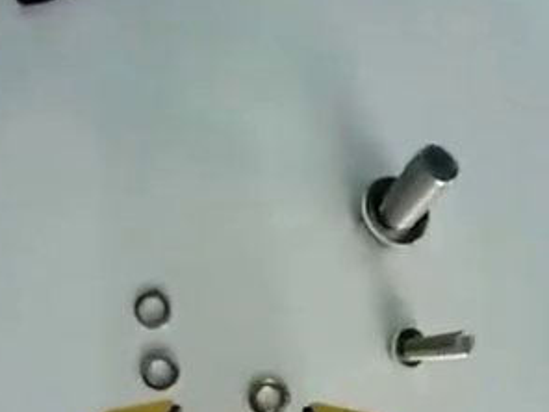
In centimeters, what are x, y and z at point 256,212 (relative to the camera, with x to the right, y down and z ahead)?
(-0.9, 0.3, 19.9)

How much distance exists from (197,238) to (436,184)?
0.376 feet

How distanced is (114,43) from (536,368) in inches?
13.25

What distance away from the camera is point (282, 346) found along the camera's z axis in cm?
17.4

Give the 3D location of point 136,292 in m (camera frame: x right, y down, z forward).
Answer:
(-0.067, 0.042, 0.180)

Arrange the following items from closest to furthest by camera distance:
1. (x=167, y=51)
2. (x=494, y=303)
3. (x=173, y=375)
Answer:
(x=173, y=375) < (x=494, y=303) < (x=167, y=51)

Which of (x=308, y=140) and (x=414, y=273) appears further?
(x=308, y=140)

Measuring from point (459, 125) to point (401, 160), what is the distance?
0.179ft

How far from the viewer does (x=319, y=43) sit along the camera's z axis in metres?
0.25

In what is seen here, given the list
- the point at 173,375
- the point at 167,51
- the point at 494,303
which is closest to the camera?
the point at 173,375

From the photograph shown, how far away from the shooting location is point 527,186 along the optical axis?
0.713 feet

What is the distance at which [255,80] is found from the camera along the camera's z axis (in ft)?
0.76

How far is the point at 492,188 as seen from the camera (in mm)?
214

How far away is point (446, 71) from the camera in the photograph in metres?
0.25

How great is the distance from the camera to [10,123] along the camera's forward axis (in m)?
0.22

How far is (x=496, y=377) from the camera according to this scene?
172mm

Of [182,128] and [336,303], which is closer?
[336,303]

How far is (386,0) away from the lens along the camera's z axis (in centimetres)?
27.3

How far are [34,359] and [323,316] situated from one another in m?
0.15

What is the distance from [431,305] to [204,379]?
117 mm

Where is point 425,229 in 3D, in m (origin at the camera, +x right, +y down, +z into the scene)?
(0.073, 0.010, 0.181)

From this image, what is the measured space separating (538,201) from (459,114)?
7.7 cm

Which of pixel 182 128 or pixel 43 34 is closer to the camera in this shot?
pixel 182 128
